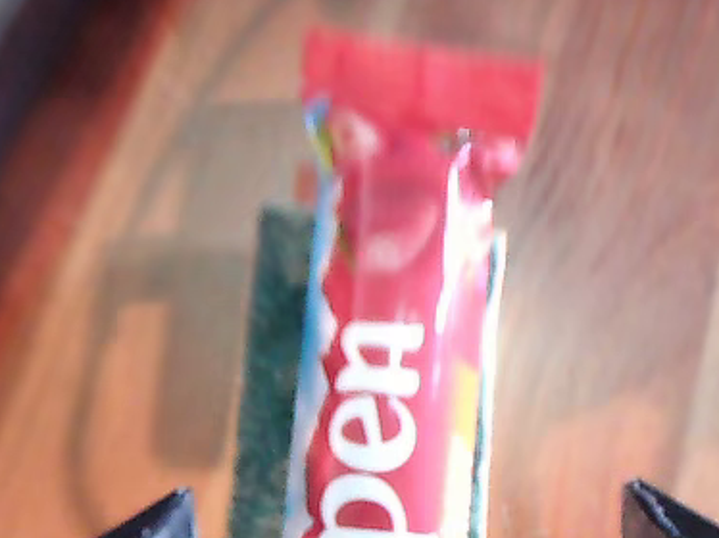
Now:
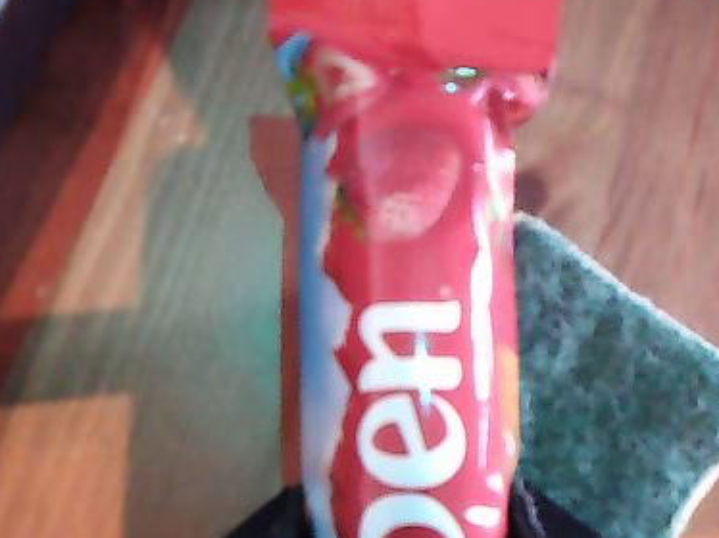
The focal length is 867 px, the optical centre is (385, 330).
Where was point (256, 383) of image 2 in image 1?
[237, 287]
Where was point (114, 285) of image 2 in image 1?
[125, 210]
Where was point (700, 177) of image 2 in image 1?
[620, 119]
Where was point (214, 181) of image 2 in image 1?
[208, 127]
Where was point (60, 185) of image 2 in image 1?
[86, 132]
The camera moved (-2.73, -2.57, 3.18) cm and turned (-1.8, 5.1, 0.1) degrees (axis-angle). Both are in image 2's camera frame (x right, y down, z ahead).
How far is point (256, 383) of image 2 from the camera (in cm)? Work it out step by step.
Match in image 1: (237, 287)
Lens distortion: small
Without the rotation = (237, 287) rotated by (1.8, -5.1, -0.1) degrees = (156, 259)
Parallax in y = 259 − 383 = -124 px
Pixels from centre = 259 − 330 = -71 px
Depth = (focal length × move down − pixels from centre × move ahead) ÷ parallax = (867 × (-2.57) − (-71) × 3.18) ÷ (-124) = (-2228.19 − (-225.78)) ÷ (-124) = -2002.41 ÷ (-124) = 16.1 cm
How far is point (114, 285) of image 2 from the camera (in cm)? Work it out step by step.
Match in image 1: (125, 210)
Lens distortion: small
Without the rotation = (125, 210) rotated by (1.8, -5.1, -0.1) degrees = (37, 178)
Parallax in y = 178 − 285 = -107 px
Pixels from centre = 178 − 330 = -152 px
Depth = (focal length × move down − pixels from centre × move ahead) ÷ parallax = (867 × (-2.57) − (-152) × 3.18) ÷ (-107) = (-2228.19 − (-483.36)) ÷ (-107) = -1744.83 ÷ (-107) = 16.3 cm
